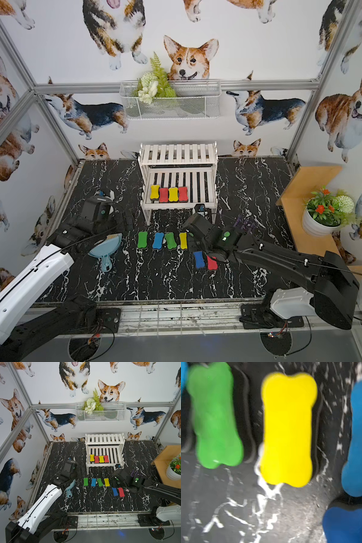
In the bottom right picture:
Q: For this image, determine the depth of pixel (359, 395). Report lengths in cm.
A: 11
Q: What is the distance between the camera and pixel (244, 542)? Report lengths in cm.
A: 18
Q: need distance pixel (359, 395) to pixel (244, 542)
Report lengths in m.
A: 0.15
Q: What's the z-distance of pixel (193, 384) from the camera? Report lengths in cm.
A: 17
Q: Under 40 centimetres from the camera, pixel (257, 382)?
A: Yes.
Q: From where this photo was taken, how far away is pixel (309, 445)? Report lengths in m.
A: 0.13
